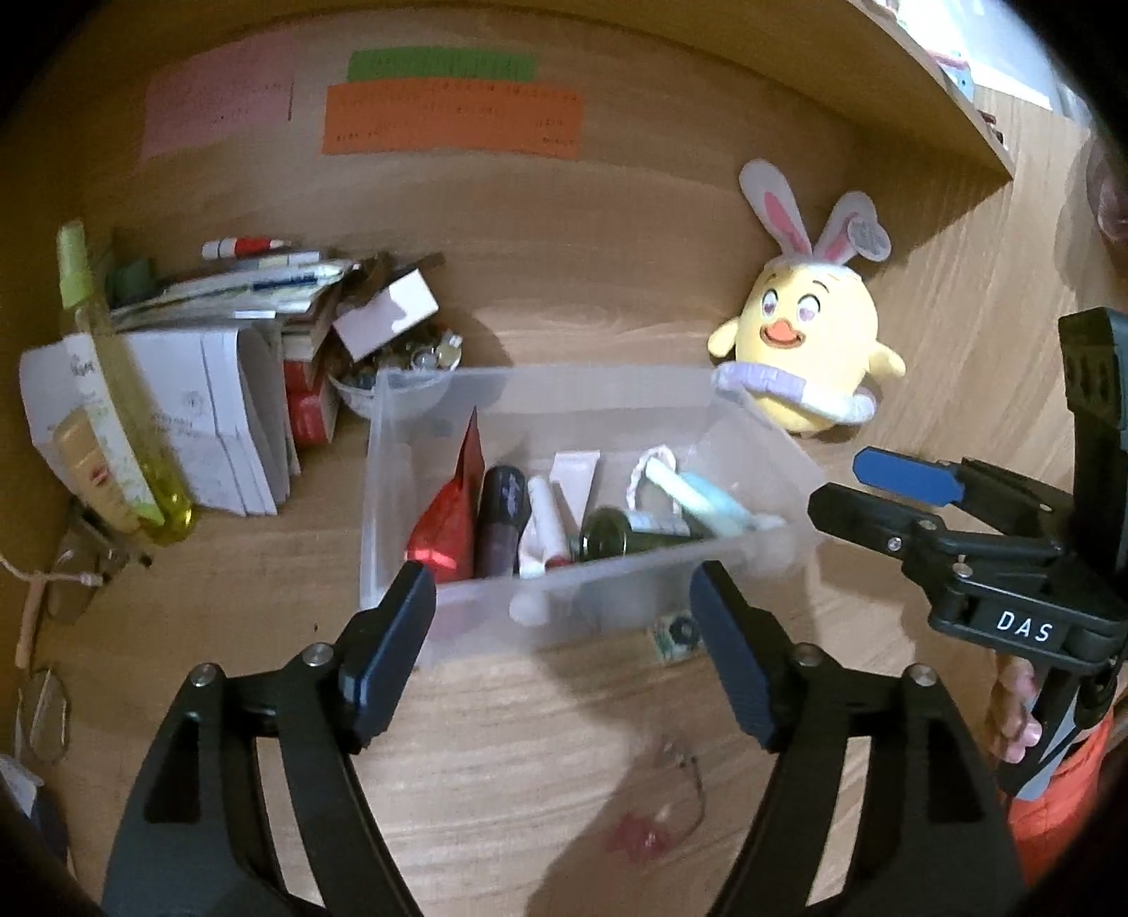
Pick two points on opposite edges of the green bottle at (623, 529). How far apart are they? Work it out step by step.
True span: about 5.9 cm
Opposite edges: (579, 536), (684, 521)
Span in the image = sqrt((684 - 579)^2 + (536 - 521)^2) = 106 px
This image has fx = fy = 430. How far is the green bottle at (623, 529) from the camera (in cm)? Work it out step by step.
Distance = focal length * true span / span in the image = 430 * 5.9 / 106 = 23.9 cm
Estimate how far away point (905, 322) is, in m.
0.327
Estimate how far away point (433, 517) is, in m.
0.195
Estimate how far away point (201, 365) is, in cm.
16.8
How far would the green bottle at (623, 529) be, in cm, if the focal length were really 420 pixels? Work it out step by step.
Distance = focal length * true span / span in the image = 420 * 5.9 / 106 = 23.4 cm
